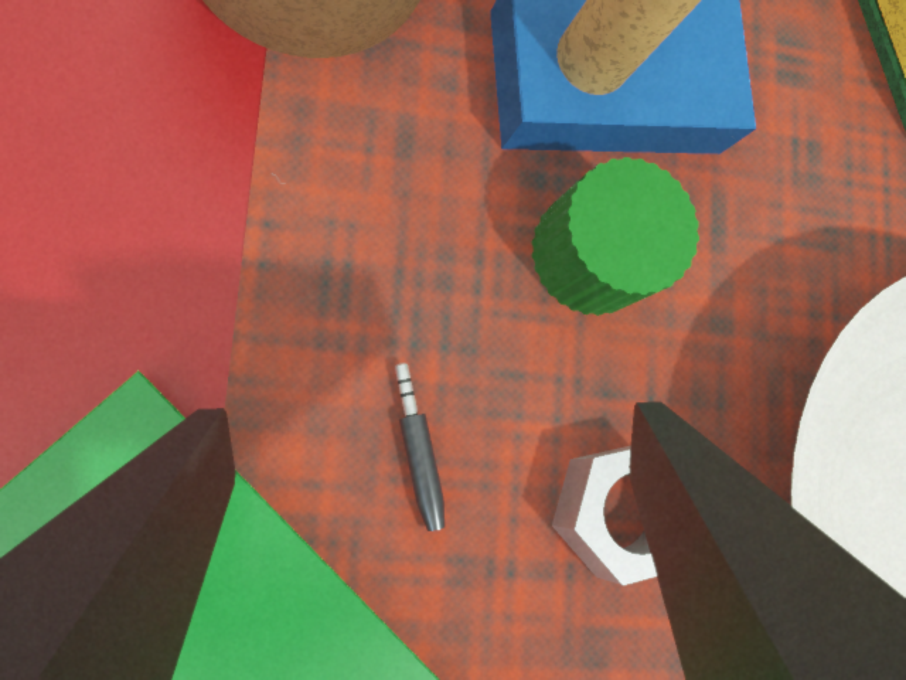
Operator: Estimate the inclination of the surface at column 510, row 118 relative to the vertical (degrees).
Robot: 0 degrees
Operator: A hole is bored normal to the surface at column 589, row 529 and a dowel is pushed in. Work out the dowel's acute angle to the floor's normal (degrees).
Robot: 0 degrees
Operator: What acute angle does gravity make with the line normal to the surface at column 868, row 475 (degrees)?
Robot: 0 degrees
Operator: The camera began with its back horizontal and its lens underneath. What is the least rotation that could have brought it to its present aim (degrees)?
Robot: 16 degrees
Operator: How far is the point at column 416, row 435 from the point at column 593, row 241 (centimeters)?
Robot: 6.6 cm
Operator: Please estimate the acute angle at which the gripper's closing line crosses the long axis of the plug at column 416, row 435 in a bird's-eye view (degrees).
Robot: 78 degrees
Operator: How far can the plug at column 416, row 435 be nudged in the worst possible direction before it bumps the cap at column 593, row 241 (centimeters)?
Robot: 4.6 cm
